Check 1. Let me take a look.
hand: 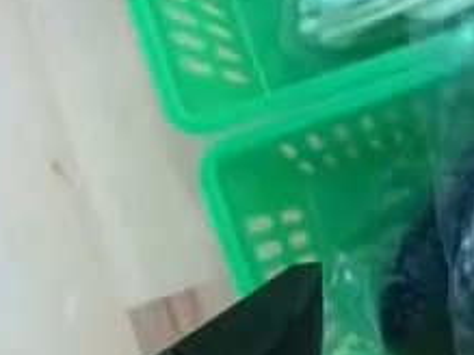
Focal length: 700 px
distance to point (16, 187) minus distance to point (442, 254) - 3.3 inches
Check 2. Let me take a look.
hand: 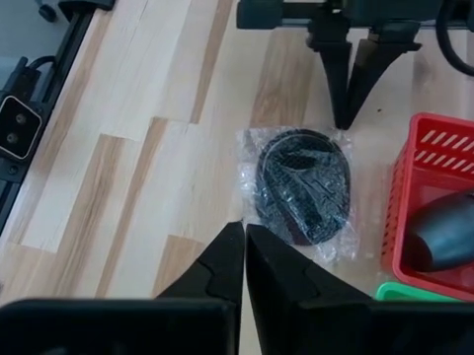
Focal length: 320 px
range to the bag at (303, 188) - 10.2 inches
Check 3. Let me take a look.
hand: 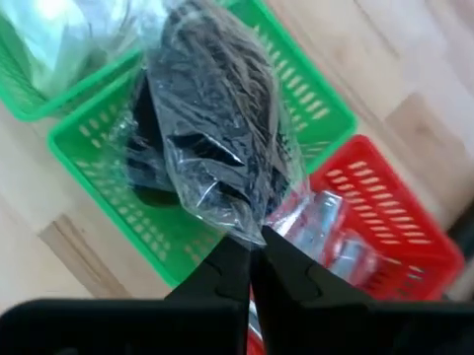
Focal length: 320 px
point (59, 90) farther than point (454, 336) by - 5.8 inches
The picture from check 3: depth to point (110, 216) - 6.6 inches
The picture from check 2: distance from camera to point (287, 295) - 2.5 inches
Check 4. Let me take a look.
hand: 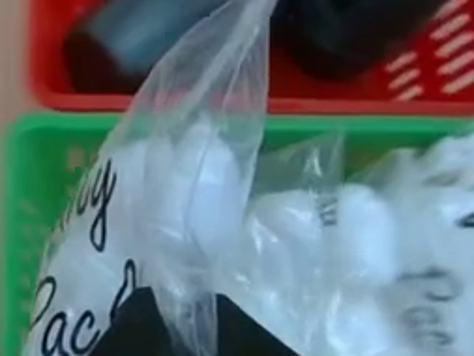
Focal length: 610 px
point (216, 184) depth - 4.4 inches
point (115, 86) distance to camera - 7.5 inches
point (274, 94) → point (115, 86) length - 3.0 inches
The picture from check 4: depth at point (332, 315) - 6.4 inches
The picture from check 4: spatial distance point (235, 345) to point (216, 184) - 1.5 inches
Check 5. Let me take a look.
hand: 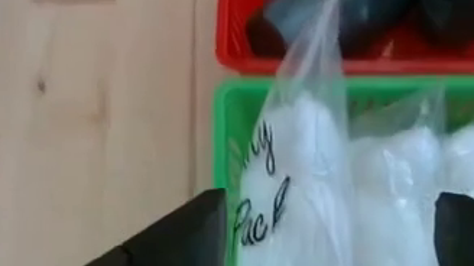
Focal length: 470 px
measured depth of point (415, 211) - 6.2 inches
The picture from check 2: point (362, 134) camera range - 11.1 inches
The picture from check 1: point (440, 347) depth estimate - 6.7 inches
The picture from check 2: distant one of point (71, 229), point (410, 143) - point (71, 229)
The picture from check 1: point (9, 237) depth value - 9.6 inches
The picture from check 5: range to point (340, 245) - 5.5 inches
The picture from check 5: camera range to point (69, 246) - 8.4 inches
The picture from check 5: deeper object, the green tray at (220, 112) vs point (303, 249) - the green tray at (220, 112)
